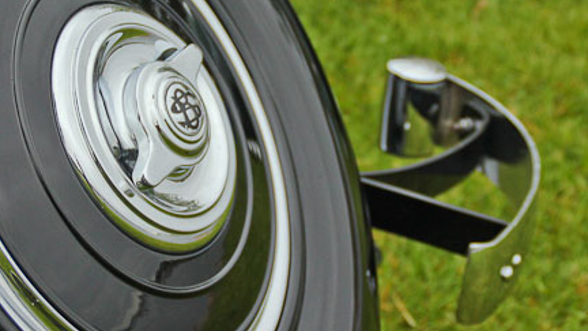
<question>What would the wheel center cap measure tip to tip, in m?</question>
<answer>0.22</answer>
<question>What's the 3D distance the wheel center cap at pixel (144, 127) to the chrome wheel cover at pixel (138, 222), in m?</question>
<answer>0.08</answer>
